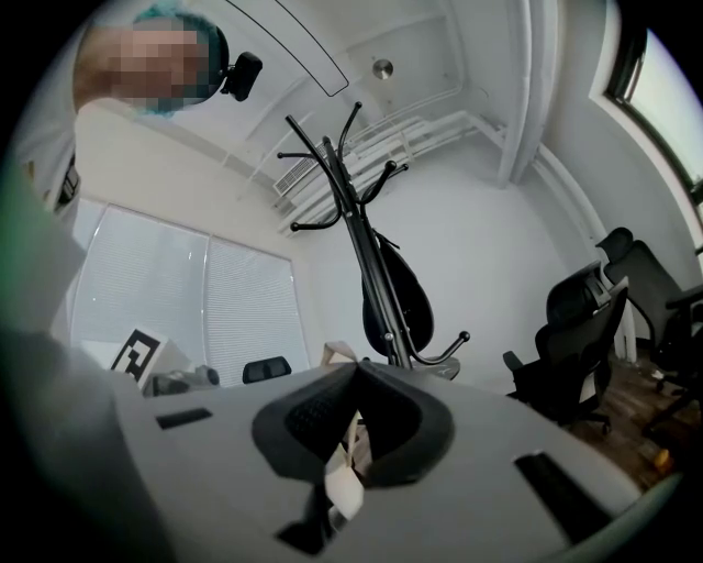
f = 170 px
1. Measured from the camera, is the spot at pixel x=308, y=219 farther than the spot at pixel x=352, y=170? (yes/no)
Yes
2. Camera distance of the spot at pixel x=282, y=141? In metres, please.
1.34
3. What's the as-the-crow-flies distance from the spot at pixel x=282, y=141 to the spot at pixel x=308, y=219? In metres, please.
1.01
